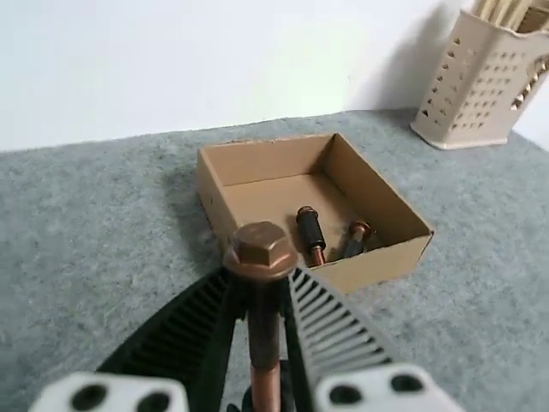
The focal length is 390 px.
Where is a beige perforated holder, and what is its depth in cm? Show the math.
Pixel: (492, 69)
Edges: (458, 148), (510, 30)
Apparent size = √((510 − 458)² + (148 − 30)²) = 129 px
Real size ≈ 15.3 cm
Distance = focal length × real size ÷ apparent size = 390 × 15.3 ÷ 129 = 46.3 cm
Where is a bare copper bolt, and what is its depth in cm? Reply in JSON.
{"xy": [262, 257], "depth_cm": 11.4}
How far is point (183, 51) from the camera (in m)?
0.401
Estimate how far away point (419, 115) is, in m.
0.531
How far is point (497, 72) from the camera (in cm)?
45.1
